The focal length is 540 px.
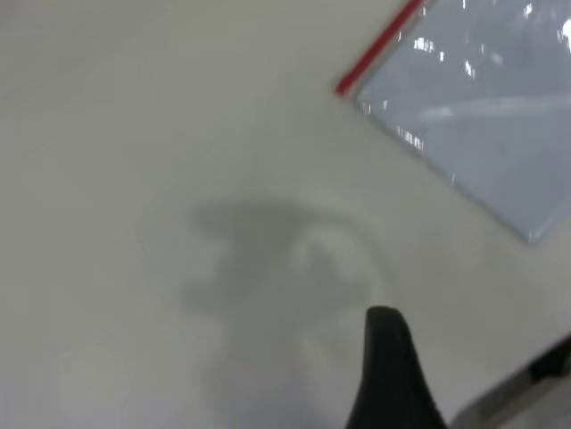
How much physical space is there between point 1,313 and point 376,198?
35.9cm

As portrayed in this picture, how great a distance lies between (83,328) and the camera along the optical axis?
1.659ft

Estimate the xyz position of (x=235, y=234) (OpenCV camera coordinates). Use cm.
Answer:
(-5.3, 1.3, 51.0)

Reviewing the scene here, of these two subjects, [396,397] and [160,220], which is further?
[160,220]

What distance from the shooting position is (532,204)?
517mm

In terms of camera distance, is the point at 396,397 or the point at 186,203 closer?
the point at 396,397

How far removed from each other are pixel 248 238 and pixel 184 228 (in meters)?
0.06

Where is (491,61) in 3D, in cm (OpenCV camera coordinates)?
(18.5, -14.9, 51.3)

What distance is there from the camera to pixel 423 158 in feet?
1.69

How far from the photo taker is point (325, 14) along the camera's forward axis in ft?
1.67

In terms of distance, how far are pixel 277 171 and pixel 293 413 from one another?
0.23m

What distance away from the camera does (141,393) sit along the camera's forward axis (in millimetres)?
509

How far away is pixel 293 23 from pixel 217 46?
0.07 meters

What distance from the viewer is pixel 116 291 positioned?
1.661 ft

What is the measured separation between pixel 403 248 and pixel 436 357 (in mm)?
107

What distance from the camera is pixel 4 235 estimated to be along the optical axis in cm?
50.2

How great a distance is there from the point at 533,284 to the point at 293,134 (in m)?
0.27

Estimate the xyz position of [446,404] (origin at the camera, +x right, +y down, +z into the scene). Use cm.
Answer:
(14.6, 17.3, 52.0)

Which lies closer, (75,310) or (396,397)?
(396,397)

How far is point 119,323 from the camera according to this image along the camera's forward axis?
1.663 ft

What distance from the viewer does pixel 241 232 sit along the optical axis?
1.672 feet
